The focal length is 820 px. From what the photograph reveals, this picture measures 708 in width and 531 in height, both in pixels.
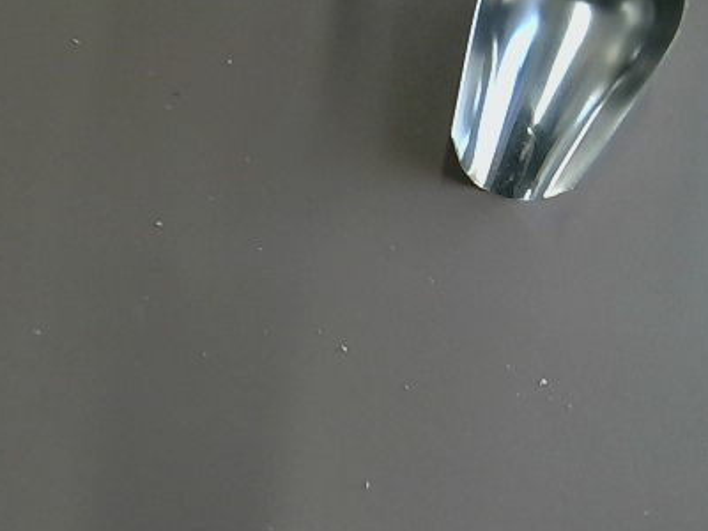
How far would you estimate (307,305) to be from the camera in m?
0.429

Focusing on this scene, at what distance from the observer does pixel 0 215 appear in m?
0.431

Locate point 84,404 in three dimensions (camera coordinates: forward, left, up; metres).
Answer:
(0.421, 0.141, -0.073)

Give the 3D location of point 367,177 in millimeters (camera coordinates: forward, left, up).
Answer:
(437, -7, 47)

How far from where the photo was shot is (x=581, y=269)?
1.424 ft

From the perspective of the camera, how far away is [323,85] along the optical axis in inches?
17.42

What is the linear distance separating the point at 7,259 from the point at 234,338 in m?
0.129

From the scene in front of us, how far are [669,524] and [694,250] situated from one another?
140mm

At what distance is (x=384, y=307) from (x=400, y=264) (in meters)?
0.024

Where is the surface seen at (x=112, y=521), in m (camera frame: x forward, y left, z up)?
(0.415, 0.124, -0.132)

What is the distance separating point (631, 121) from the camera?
44.3cm

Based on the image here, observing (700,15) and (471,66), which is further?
(700,15)

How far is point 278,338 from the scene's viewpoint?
427mm

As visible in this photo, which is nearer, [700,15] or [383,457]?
[383,457]

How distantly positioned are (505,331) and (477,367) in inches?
0.93

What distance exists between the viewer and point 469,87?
0.420 meters

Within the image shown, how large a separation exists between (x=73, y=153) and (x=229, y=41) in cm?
10.4

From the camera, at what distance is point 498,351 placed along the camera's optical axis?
429 millimetres

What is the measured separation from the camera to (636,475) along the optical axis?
1.388ft

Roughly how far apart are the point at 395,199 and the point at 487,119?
62 millimetres
